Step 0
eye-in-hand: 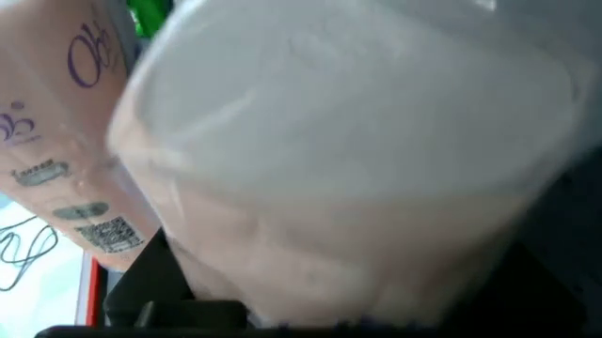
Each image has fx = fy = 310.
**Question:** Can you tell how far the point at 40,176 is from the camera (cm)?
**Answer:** About 14.4 cm

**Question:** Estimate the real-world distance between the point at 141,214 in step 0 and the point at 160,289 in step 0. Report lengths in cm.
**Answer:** About 13.2 cm

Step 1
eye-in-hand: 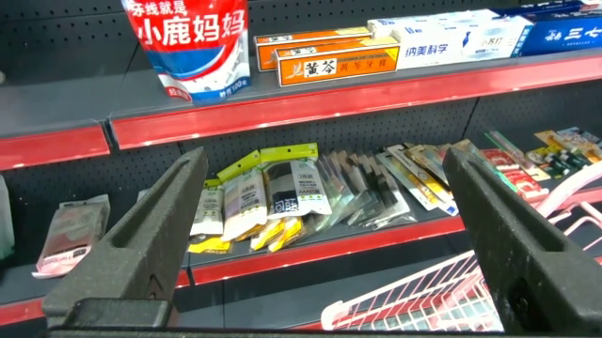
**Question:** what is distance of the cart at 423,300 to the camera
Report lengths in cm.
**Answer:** About 95.0 cm

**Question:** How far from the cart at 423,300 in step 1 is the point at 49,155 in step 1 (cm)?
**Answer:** About 98.9 cm

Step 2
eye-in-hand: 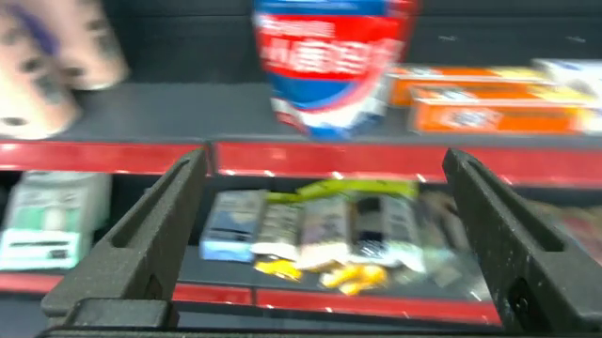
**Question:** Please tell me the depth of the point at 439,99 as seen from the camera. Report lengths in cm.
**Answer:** About 33.7 cm

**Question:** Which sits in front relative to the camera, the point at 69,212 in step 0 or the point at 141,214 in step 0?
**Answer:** The point at 69,212 in step 0

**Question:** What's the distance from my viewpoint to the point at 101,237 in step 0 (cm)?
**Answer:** About 18.9 cm

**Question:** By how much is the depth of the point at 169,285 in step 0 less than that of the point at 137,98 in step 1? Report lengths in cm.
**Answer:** 37.0 cm

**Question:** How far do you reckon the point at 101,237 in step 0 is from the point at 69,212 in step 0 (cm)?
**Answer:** About 2.9 cm

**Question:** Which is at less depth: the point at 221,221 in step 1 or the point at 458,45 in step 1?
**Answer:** The point at 458,45 in step 1

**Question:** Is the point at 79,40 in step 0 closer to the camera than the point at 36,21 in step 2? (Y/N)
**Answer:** Y

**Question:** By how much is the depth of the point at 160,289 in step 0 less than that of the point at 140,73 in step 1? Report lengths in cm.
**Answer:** 43.0 cm

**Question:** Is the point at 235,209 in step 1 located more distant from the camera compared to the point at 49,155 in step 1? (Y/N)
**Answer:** Y

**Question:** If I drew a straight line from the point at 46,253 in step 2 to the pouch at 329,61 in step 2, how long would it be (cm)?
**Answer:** About 77.1 cm

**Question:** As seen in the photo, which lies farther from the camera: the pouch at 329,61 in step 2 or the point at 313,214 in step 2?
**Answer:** The point at 313,214 in step 2

